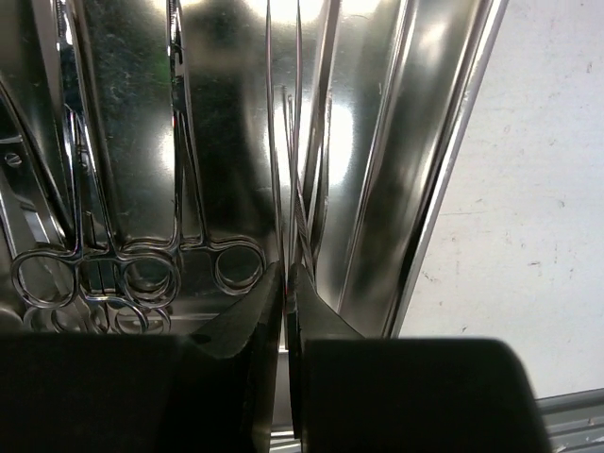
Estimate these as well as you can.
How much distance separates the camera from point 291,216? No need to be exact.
About 6 in from the camera.
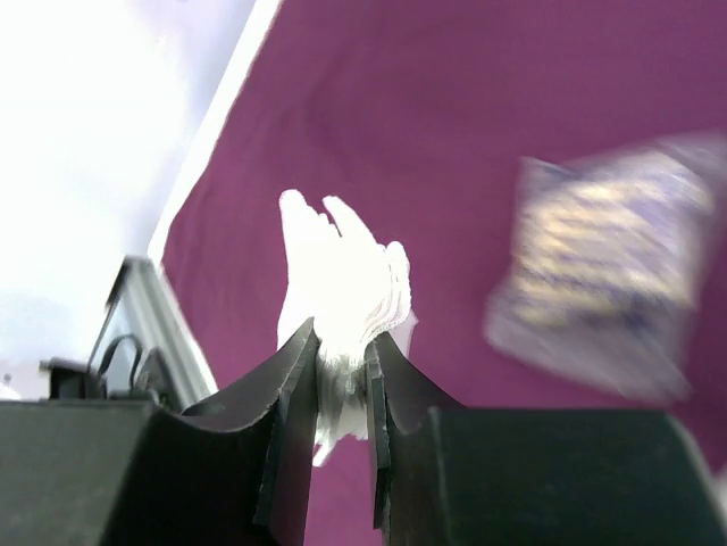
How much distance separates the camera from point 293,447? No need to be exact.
About 3 in from the camera.
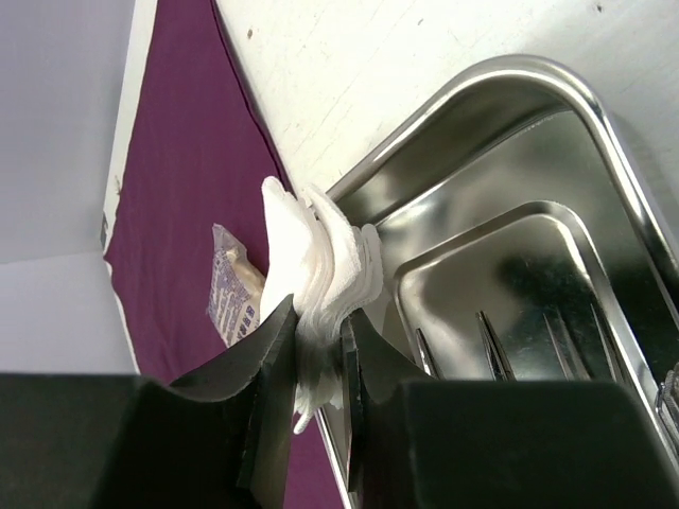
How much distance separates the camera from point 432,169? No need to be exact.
About 6 in from the camera.
